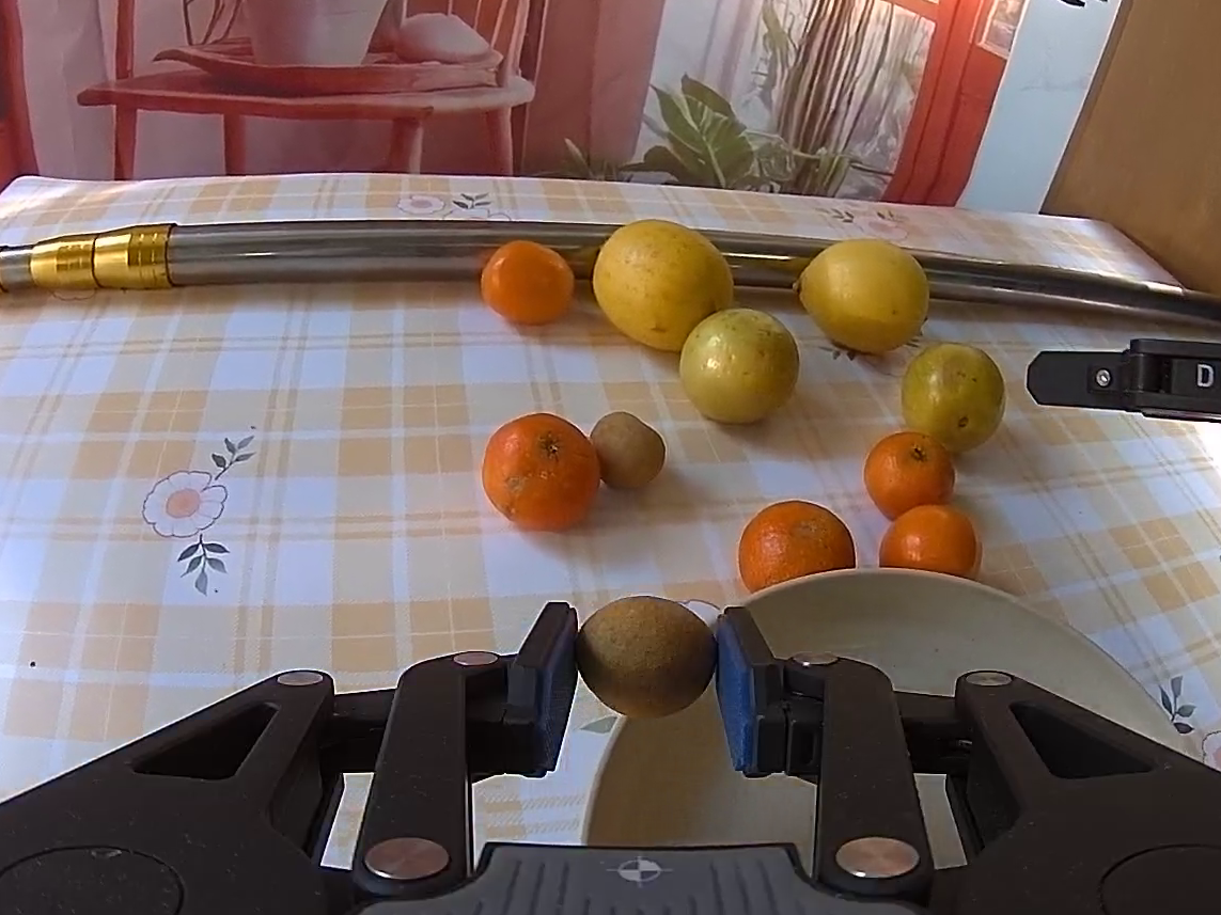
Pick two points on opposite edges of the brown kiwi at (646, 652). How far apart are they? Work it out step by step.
Physical size ≈ 2.1 cm
Edge pixels: (638, 719), (654, 597)
Apparent size = √((654 - 638)² + (719 - 597)²) = 123 px
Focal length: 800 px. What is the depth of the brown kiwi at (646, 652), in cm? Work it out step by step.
Distance = focal length × physical size / apparent size = 800 × 2.1 / 123 = 13.7 cm
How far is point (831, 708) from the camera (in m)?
0.090
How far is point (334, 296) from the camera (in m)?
0.342
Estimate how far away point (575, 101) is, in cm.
73.7
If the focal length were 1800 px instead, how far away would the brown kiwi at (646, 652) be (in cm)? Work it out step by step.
Distance = focal length × physical size / apparent size = 1800 × 2.1 / 123 = 30.7 cm
